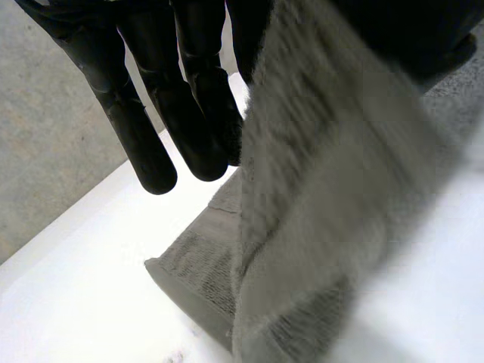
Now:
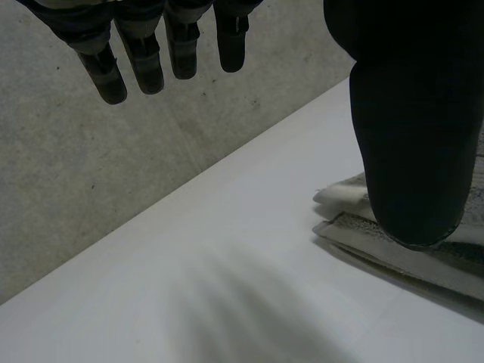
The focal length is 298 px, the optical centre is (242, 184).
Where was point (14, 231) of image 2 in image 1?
[21, 182]
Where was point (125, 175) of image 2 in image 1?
[110, 125]
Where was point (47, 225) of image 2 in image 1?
[48, 176]
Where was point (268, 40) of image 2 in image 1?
out of view
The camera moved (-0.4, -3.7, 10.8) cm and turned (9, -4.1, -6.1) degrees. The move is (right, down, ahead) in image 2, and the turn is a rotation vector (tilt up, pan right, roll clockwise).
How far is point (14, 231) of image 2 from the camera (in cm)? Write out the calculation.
Match in image 1: (21, 182)
Lens distortion: small
Without the rotation = (21, 182) rotated by (-9, 4.1, 6.1) degrees = (50, 207)
Shift in x = 50 - 14 = 36 px
Pixels from centre = 50 - 242 = -192 px
Depth = (focal length * move right - pixels from centre * move ahead) / shift = (298 * (-0.4) - (-192) * 10.8) / 36 = (-119.2 - (-2073.6)) / 36 = 1954.4 / 36 = 54.3 cm
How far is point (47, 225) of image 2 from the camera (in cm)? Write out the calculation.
Match in image 1: (48, 176)
Lens distortion: small
Without the rotation = (48, 176) rotated by (-9, 4.1, 6.1) degrees = (76, 204)
Shift in x = 76 - 47 = 29 px
Pixels from centre = 76 - 242 = -166 px
Depth = (focal length * move right - pixels from centre * move ahead) / shift = (298 * (-0.4) - (-166) * 10.8) / 29 = (-119.2 - (-1792.8)) / 29 = 1673.6 / 29 = 57.7 cm
